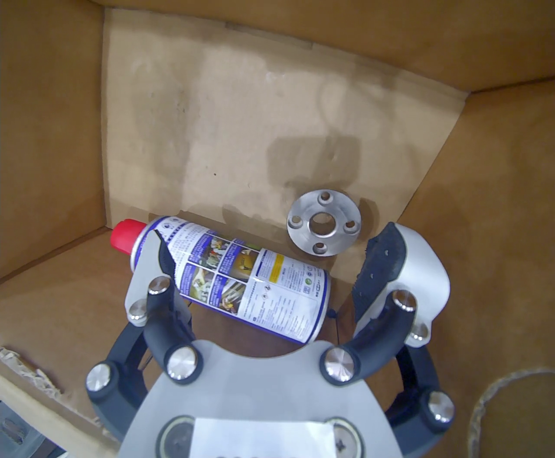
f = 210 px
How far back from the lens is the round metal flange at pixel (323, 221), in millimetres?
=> 173 millimeters from the camera.
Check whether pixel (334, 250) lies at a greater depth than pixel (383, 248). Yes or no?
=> yes
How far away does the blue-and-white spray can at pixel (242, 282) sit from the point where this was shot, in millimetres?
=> Around 154 millimeters.
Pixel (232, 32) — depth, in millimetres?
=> 142 millimeters or so.
